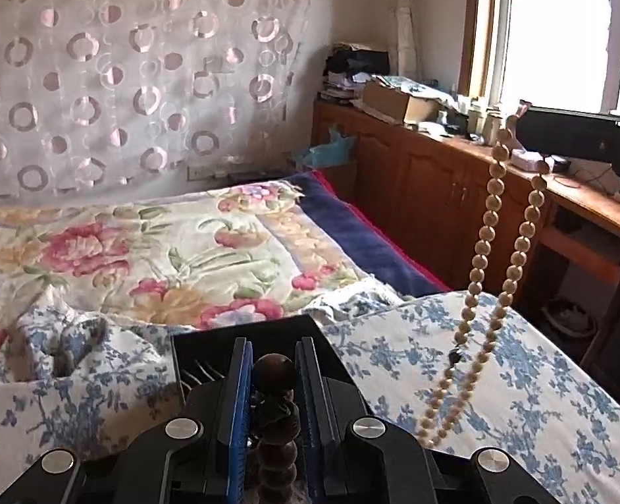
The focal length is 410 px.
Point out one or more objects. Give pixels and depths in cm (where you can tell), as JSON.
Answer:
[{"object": "dark wooden bead strand", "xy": [276, 467]}, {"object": "blue-floral sheet", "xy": [539, 394], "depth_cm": 37.0}, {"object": "pearl necklace", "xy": [480, 275]}, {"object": "wooden cabinet", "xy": [440, 177], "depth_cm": 162.1}, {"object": "black jewelry tray", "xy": [210, 348]}]

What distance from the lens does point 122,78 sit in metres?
1.702

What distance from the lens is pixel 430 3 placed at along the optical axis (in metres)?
1.857

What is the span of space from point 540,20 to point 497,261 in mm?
1217

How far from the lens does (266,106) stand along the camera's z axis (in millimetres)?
2132

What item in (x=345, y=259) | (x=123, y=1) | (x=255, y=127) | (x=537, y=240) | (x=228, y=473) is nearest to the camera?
(x=228, y=473)

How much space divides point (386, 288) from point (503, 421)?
0.687m

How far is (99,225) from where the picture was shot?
1.160m

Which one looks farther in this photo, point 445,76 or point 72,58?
point 445,76

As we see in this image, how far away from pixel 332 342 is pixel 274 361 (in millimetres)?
315

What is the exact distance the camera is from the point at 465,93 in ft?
6.108

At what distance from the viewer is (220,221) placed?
4.205 ft

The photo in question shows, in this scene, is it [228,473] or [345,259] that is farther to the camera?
[345,259]

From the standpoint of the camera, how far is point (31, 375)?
568 millimetres

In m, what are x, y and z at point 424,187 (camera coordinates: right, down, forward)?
(0.504, -0.279, 1.708)

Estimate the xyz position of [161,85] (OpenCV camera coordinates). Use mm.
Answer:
(-735, -844, 1823)

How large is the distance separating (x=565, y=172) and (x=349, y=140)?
108.0 cm

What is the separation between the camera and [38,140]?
160.6 centimetres
